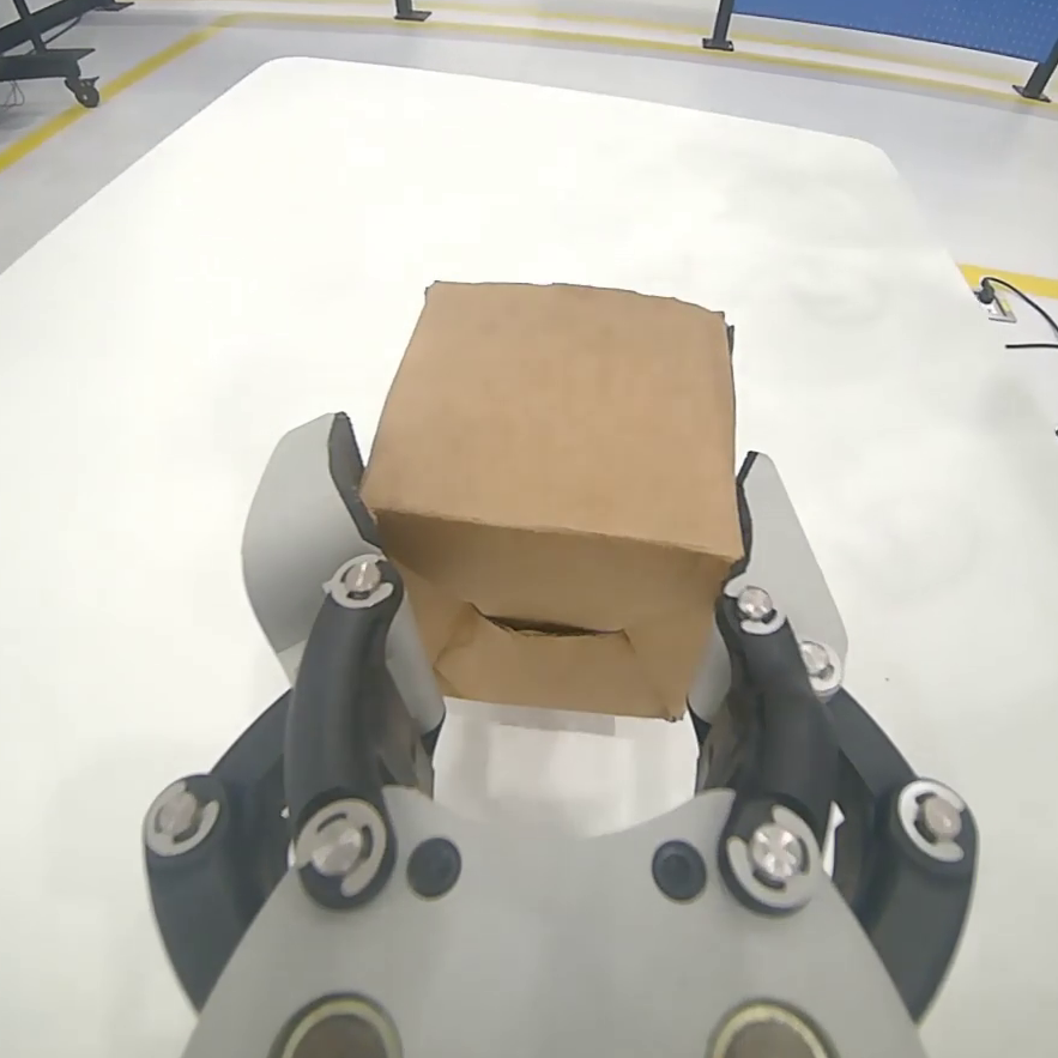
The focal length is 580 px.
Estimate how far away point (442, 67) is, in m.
2.19
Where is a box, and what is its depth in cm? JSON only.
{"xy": [550, 473], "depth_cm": 10.0}
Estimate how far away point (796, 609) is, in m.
0.09
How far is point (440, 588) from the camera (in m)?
0.11
